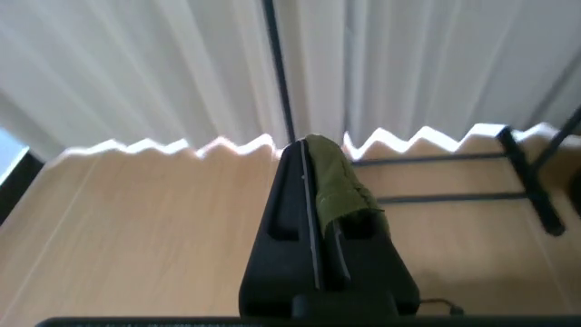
(1) distance from camera to the spot at pixel (36, 280) in m?
Solution: about 1.059 meters
(2) Can you tell how far the spot at pixel (34, 272) is from the camera in m?
Solution: about 1.082 meters
(3) Please compare the spot at pixel (132, 196) and the spot at pixel (251, 78) and say which is nearer to the camera.
Solution: the spot at pixel (251, 78)
(4) I'm wondering how far the spot at pixel (251, 78) is from the spot at pixel (36, 280). Report lengths in m.
Solution: about 1.067 meters
(5) Estimate the camera's range to the spot at pixel (266, 113). Report lengths in m.
Solution: about 1.113 meters
(6) What depth would a depth sensor at the camera report for the spot at pixel (434, 183) in m?
Solution: about 1.031 meters
(7) From the spot at pixel (479, 162), how far is the spot at pixel (34, 272) in m?
Solution: about 1.674 meters
